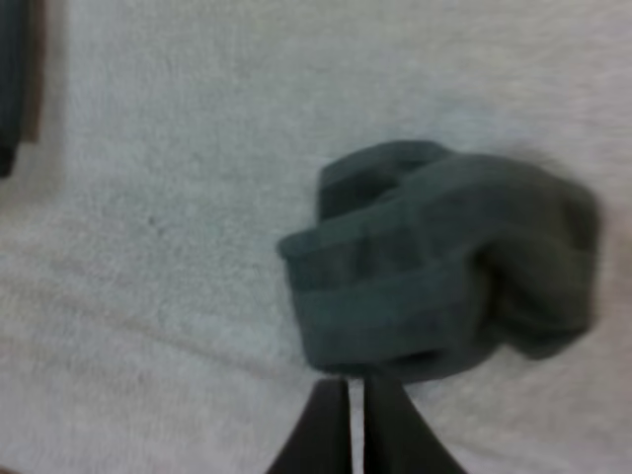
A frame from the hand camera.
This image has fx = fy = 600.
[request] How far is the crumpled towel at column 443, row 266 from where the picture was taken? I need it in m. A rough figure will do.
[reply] roughly 0.32 m
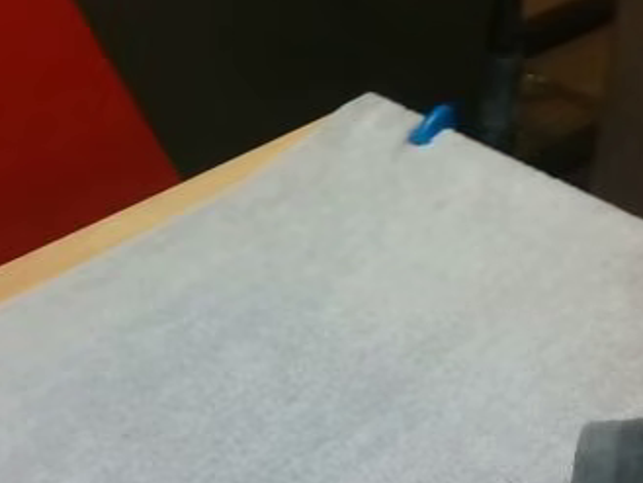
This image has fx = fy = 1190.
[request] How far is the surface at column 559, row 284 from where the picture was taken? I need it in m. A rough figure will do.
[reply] roughly 0.71 m
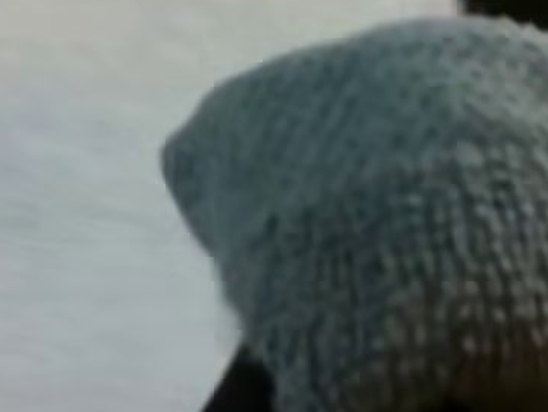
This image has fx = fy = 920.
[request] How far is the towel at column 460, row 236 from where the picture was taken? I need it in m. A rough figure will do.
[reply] roughly 0.09 m
